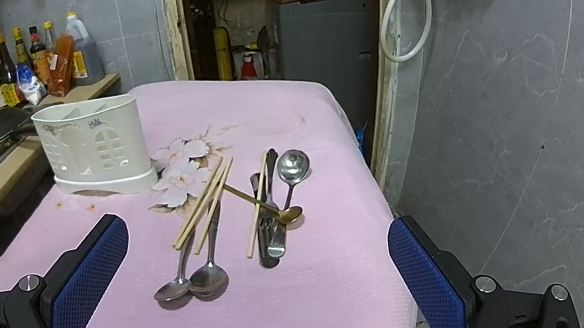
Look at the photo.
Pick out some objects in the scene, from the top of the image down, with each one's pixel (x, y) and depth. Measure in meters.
- glass sauce bottle: [38, 52]; 0.897 m
- white plastic utensil holder: [99, 144]; 0.388 m
- metal spoon: [293, 165]; 0.399 m
- silver ladle: [293, 166]; 0.398 m
- gold spoon: [286, 216]; 0.333 m
- metal spoon: [266, 261]; 0.298 m
- metal spoon: [210, 279]; 0.270 m
- metal spoon: [173, 290]; 0.257 m

